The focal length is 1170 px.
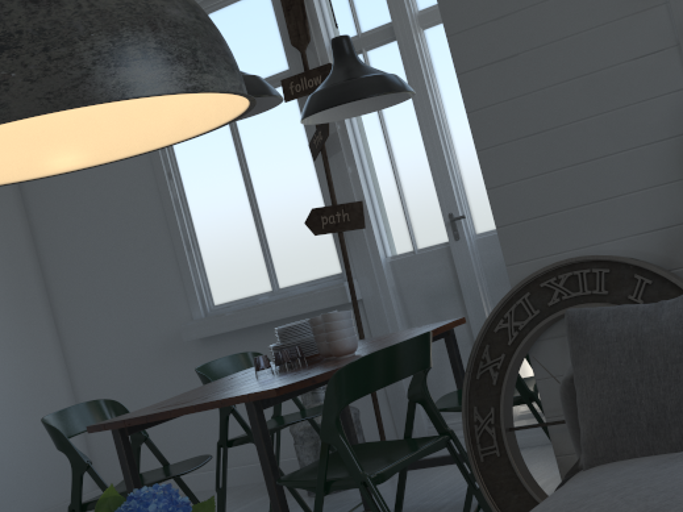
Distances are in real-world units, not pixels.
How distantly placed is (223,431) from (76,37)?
497cm

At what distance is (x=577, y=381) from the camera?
3.60 metres

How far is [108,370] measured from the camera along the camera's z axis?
907cm

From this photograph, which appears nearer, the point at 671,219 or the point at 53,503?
the point at 671,219

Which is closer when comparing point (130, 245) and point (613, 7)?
point (613, 7)

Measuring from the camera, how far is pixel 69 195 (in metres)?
9.05

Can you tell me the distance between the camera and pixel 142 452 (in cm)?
899

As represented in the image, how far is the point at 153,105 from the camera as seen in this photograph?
207 centimetres

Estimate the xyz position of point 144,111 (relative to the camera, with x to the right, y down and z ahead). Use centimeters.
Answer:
(-34, -25, 207)

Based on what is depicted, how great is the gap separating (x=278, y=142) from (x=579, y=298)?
4120 mm

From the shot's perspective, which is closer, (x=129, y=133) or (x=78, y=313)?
(x=129, y=133)

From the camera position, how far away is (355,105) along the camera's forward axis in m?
6.69

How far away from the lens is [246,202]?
8.15 metres

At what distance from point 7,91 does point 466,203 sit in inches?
227

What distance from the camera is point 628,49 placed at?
3964 millimetres

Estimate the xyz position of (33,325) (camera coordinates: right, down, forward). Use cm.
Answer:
(-234, 53, 918)

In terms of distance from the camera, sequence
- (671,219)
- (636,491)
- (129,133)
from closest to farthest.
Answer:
(129,133) → (636,491) → (671,219)

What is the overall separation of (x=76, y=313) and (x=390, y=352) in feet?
17.6

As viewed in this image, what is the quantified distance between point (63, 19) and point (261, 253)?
6599 millimetres

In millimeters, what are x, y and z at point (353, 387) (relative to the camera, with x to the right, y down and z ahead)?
(44, 469, 4173)

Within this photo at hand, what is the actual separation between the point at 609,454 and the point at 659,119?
1.21 meters

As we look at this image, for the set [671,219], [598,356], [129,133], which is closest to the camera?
[129,133]

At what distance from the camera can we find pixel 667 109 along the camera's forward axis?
3911 millimetres
